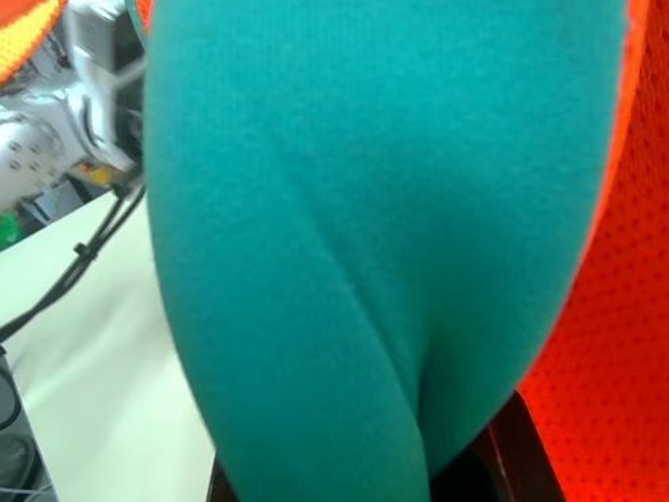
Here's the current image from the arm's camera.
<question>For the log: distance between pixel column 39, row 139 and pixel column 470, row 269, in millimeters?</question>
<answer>322</answer>
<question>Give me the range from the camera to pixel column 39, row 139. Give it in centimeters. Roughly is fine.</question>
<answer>31</answer>
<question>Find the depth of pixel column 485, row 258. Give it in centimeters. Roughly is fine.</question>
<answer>5</answer>
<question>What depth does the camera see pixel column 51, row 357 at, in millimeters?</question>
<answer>425</answer>
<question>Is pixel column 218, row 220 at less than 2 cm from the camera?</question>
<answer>no</answer>
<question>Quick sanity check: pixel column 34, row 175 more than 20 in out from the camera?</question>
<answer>no</answer>
